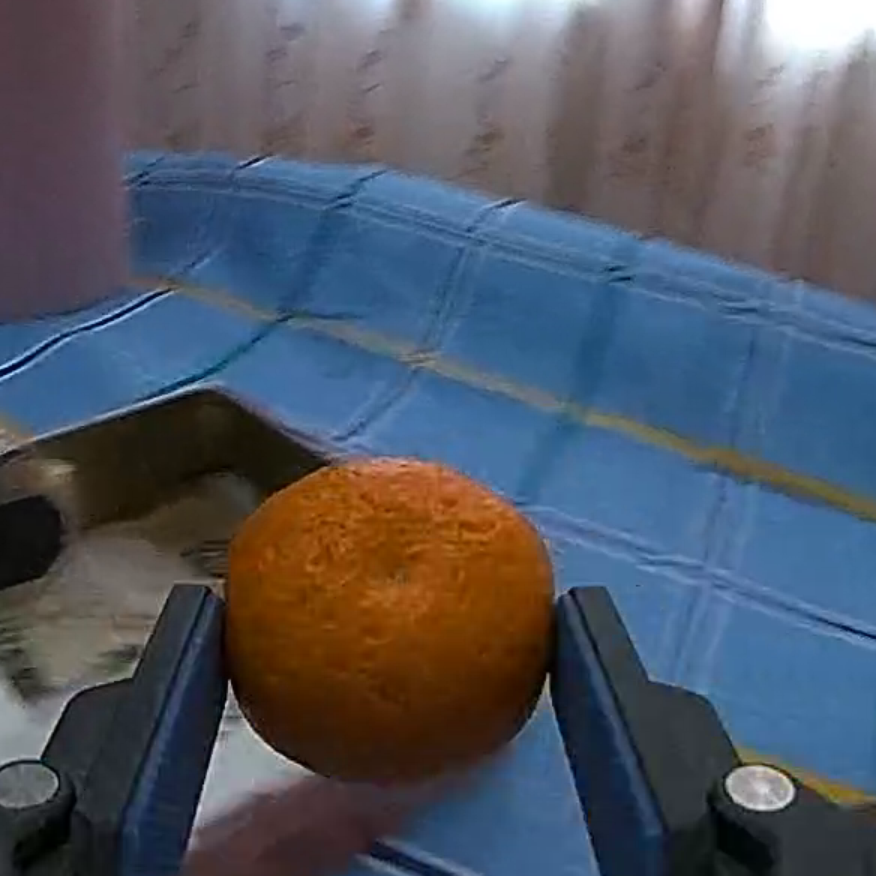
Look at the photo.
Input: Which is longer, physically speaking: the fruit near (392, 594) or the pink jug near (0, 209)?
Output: pink jug
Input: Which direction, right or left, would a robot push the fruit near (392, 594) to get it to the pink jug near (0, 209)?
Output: left
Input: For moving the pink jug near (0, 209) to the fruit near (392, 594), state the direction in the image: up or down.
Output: down
